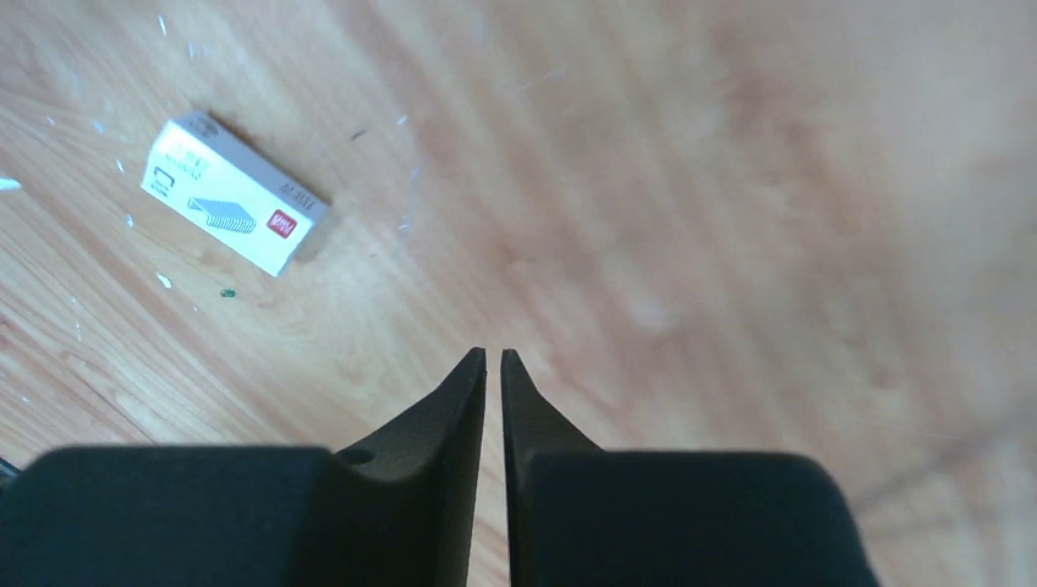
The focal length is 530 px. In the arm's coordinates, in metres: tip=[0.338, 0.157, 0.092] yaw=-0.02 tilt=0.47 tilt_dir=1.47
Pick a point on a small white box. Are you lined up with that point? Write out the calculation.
Small white box: at (214, 180)
Where the gripper would land: (492, 271)
Gap right in the picture: about -0.094 m
Gap up in the picture: about 0.041 m
Picture right, in the arm's axes = (cos(yaw), sin(yaw)) = (cos(-0.02), sin(-0.02)) = (1.000, -0.020)
Picture up, in the arm's axes = (-sin(yaw), cos(yaw)) = (0.020, 1.000)
Move = gap right * picture right + gap up * picture up = -0.094 * (1.000, -0.020) + 0.041 * (0.020, 1.000) = (-0.093, 0.043) m
Goal = tip + move = (0.338, 0.157) + (-0.093, 0.043) = (0.245, 0.200) m
Length of the move = sqrt((-0.093)^2 + 0.043^2) = 0.102 m
Lined up (within 0.02 m)? 0.102 >= 0.02, so no
